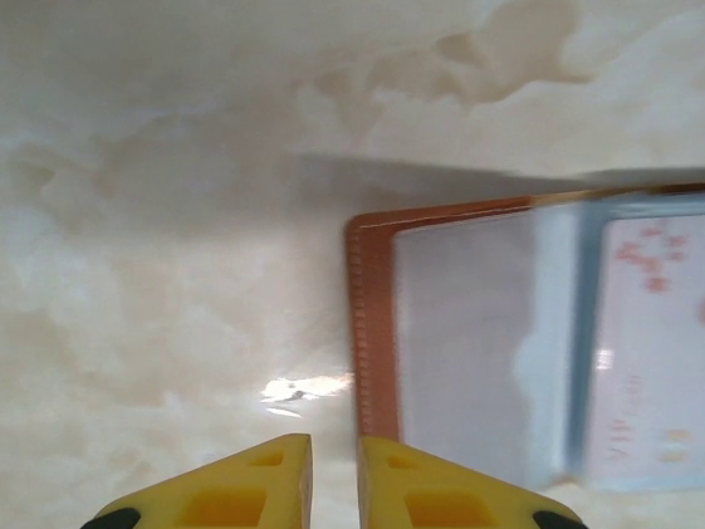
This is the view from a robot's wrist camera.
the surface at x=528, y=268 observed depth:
161 millimeters
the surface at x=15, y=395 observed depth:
168 millimeters
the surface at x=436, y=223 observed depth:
156 millimeters
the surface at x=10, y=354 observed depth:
165 millimeters
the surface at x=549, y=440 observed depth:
176 millimeters
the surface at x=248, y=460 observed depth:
77 millimeters
